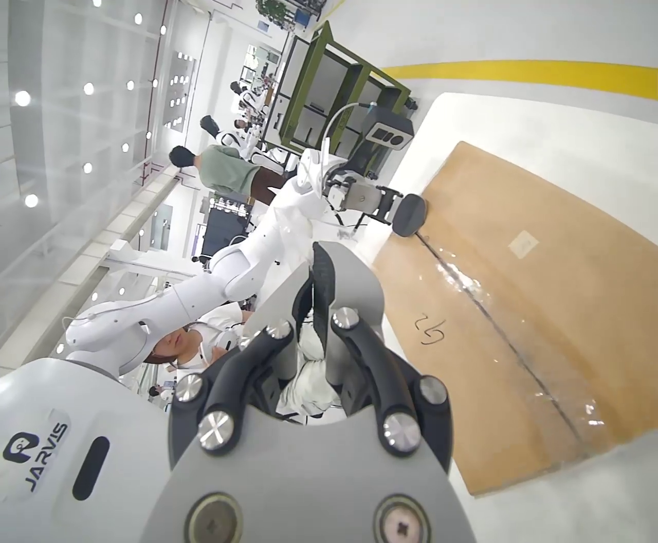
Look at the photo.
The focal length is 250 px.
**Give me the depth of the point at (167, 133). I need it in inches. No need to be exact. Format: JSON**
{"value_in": 224}

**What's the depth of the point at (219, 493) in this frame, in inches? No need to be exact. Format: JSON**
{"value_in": 2}

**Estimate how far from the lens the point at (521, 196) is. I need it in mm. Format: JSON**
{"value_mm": 214}

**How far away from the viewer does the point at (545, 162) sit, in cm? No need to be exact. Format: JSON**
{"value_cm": 34}

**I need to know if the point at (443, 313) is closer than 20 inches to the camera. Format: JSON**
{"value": true}

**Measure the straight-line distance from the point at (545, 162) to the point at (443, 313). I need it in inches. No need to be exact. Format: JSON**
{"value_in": 12}

